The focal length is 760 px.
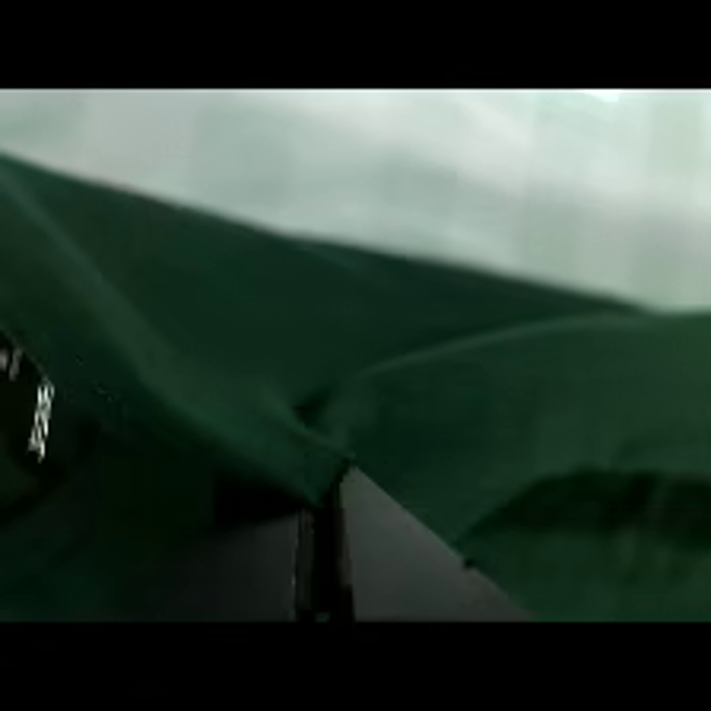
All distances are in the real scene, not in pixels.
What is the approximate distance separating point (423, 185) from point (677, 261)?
16.5cm

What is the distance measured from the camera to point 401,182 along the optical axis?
311 millimetres

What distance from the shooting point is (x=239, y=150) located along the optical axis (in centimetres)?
27.7

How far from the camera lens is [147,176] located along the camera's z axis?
0.855 feet

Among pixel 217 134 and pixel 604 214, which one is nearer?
pixel 217 134

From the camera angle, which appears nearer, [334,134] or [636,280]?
[334,134]

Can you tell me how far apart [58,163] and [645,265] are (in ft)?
0.933

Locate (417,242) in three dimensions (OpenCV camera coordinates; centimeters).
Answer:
(3.6, -5.2, 31.7)

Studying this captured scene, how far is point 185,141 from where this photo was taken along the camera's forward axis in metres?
0.267

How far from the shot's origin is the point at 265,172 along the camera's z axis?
282 mm

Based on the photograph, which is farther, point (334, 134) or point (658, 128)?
point (658, 128)

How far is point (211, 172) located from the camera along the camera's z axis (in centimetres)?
27.2

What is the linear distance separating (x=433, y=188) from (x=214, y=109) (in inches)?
3.88

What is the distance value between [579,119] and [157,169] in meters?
0.205

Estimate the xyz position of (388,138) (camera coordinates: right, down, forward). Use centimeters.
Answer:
(2.3, -9.3, 30.7)

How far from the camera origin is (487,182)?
0.333 meters

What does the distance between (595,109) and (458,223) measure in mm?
98

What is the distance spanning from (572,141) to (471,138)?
60mm

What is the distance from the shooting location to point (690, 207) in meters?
0.400

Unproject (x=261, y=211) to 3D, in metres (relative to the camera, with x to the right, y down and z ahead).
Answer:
(-0.026, -0.058, 0.282)

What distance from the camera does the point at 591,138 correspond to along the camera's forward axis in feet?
1.185
